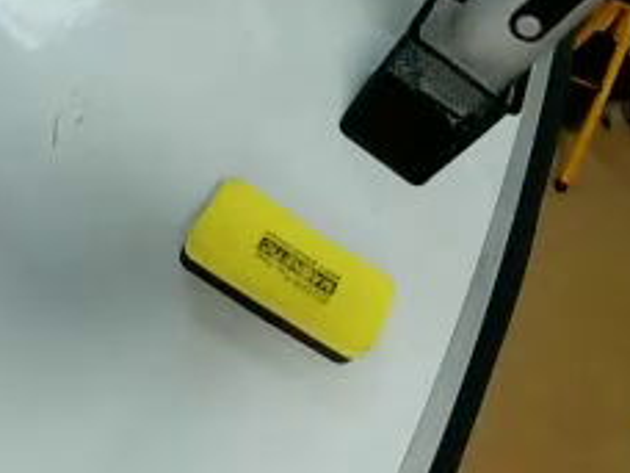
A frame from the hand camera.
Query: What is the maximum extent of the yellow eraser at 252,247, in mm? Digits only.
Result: 111
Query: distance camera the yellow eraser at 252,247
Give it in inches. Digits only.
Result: 11.6
